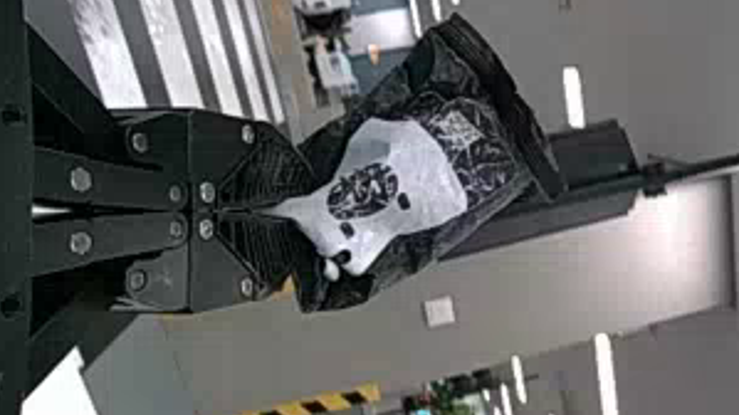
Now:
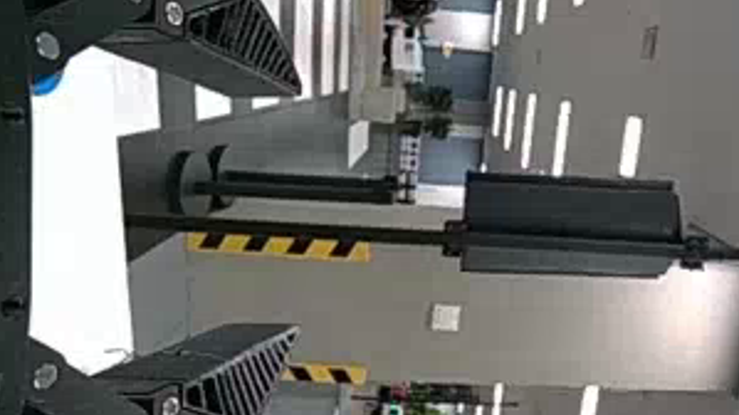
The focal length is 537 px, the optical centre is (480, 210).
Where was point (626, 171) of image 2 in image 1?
[575, 121]
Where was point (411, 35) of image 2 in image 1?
[333, 49]
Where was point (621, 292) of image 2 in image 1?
[598, 238]
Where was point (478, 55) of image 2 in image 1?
[405, 52]
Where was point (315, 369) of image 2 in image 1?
[326, 399]
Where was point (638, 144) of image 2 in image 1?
[580, 93]
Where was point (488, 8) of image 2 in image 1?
[402, 3]
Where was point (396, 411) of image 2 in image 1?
out of view
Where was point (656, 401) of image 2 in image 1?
[663, 332]
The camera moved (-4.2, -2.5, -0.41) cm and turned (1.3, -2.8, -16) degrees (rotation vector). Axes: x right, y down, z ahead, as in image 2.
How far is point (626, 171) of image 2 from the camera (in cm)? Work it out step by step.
In image 1: (575, 121)
Lens distortion: small
Without the rotation = (575, 121) rotated by (-1.3, 2.8, 16) degrees = (621, 166)
Disparity in x = 621 − 626 = -5 px, too small to triangulate
Depth by eye ≈ 450.1 cm
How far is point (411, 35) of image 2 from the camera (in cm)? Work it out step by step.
In image 1: (333, 49)
Lens distortion: small
Without the rotation = (333, 49) rotated by (-1.3, 2.8, 16) degrees = (409, 34)
Disparity in x = 409 − 411 = -2 px, too small to triangulate
Depth by eye ≈ 918.4 cm
